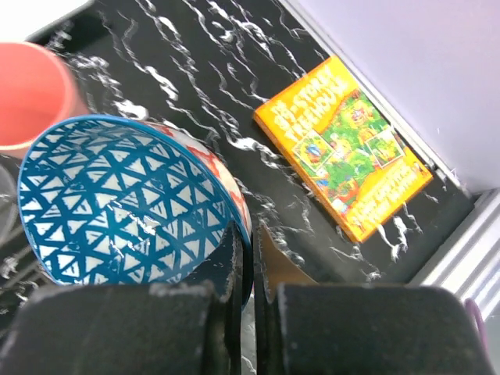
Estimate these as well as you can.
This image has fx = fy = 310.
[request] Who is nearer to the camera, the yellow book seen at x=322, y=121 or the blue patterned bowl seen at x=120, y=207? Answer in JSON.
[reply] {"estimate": "blue patterned bowl"}
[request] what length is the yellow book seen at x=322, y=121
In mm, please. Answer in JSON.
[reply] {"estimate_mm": 198}
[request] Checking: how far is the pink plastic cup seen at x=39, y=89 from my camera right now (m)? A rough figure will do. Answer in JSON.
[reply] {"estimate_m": 0.28}
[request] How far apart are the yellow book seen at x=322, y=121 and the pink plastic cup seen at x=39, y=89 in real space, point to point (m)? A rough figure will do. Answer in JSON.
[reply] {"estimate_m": 0.30}
